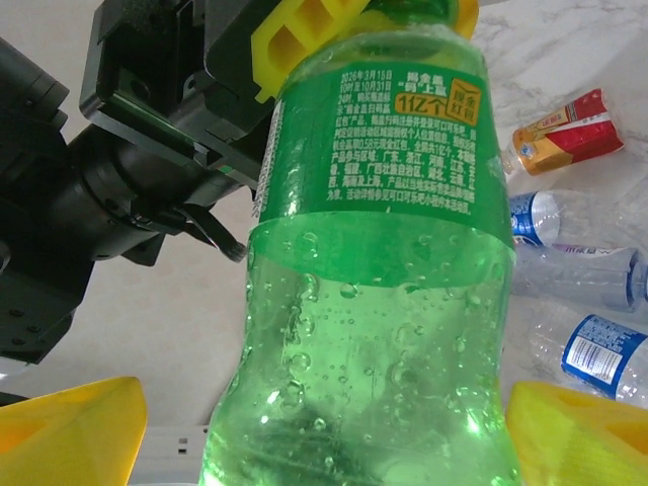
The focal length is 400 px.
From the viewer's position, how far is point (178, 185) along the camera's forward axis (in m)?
0.151

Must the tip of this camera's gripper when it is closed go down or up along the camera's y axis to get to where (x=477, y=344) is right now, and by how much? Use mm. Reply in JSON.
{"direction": "up", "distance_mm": 19}

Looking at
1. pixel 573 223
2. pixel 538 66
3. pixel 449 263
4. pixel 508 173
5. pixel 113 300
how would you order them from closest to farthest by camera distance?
1. pixel 449 263
2. pixel 573 223
3. pixel 508 173
4. pixel 538 66
5. pixel 113 300

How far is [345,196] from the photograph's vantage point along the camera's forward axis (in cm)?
6.6

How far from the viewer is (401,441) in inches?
2.38

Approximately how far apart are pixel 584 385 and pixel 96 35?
41.1 centimetres

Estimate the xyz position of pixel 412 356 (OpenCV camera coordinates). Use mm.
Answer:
(14, 18, 64)

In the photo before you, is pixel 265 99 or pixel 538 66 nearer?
pixel 265 99

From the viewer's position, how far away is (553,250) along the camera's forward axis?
1.231 ft

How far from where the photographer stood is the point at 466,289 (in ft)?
0.222

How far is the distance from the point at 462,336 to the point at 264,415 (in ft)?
0.117

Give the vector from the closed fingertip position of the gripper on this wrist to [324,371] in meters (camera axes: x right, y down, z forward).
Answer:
(0.000, -0.016, -0.029)

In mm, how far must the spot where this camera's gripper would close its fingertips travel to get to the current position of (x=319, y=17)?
90

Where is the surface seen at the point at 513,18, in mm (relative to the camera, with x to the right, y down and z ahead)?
(293, -351, 609)

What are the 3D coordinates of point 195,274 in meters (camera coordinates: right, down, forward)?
(-0.218, 0.049, 0.679)

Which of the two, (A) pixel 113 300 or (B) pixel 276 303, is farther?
(A) pixel 113 300

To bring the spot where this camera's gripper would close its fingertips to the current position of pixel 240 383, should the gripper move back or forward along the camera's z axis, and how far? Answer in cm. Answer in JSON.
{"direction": "back", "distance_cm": 2.0}

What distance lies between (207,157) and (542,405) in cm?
11.5

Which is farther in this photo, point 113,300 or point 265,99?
point 113,300

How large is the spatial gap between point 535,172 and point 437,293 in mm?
452

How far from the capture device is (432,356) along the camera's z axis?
6.4 centimetres

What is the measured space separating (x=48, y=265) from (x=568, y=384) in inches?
16.30

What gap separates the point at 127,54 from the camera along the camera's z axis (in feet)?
0.378

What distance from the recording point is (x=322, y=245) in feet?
0.220

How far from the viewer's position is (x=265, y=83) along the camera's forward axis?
10.6cm

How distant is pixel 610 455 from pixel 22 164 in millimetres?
205

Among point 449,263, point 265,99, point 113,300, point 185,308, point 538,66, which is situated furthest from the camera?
point 185,308
